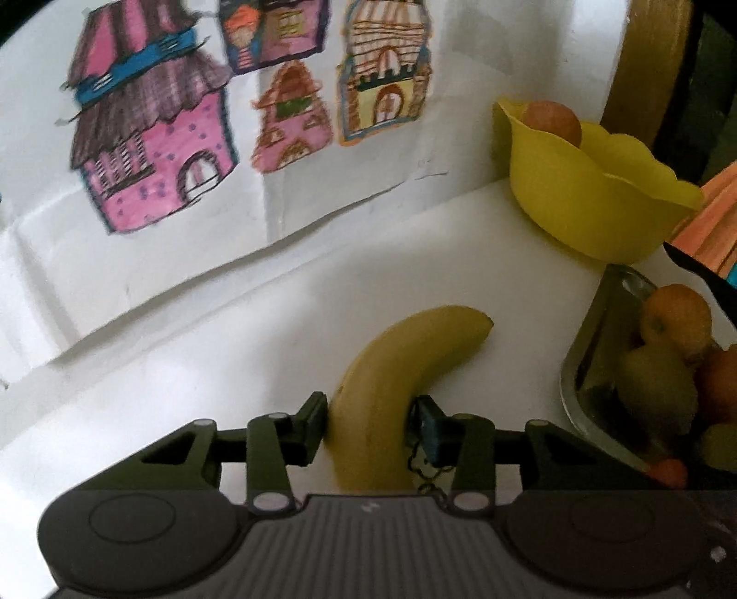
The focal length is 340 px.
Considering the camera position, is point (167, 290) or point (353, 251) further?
point (353, 251)

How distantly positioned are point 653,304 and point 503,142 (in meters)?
0.23

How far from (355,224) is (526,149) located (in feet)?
0.49

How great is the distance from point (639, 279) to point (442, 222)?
0.665 ft

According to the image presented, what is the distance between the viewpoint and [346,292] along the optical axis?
222mm

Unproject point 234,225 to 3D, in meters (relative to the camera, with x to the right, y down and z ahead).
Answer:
(-0.073, -0.051, 0.169)

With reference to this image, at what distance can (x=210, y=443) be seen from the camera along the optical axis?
0.08 m

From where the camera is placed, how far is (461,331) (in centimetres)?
16.7

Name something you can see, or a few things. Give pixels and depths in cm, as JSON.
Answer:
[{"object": "banana", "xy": [396, 383], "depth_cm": 13.7}, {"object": "metal tray", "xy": [581, 369], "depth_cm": 18.8}]

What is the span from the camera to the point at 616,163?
0.907ft

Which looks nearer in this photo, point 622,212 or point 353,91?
point 353,91

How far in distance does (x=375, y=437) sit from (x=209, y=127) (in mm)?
152

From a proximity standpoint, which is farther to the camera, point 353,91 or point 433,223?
point 433,223

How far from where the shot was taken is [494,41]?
8.05 inches

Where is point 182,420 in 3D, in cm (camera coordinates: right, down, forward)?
(-10.0, 5.4, 15.6)

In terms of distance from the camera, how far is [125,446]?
14.0 centimetres

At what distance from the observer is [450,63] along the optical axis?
19.5 centimetres

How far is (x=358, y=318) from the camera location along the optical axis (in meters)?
0.21
